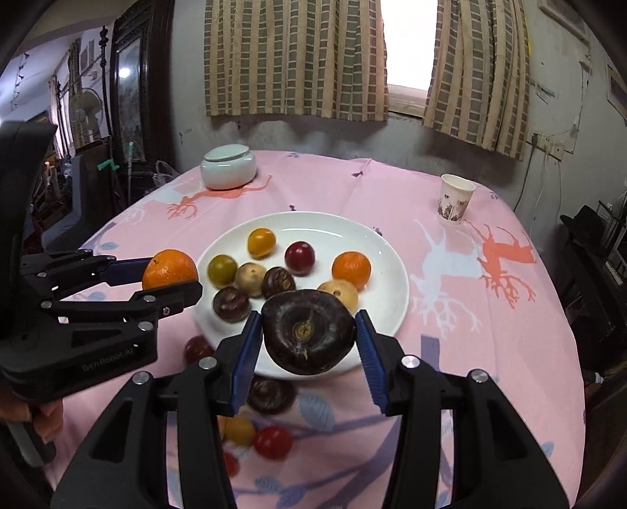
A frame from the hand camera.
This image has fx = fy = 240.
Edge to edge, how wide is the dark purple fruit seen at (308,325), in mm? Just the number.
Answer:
44
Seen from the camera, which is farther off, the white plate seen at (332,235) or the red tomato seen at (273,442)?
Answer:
white plate
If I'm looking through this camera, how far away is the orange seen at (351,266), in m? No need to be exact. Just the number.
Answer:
0.27
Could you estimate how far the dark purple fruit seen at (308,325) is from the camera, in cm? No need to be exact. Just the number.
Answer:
11
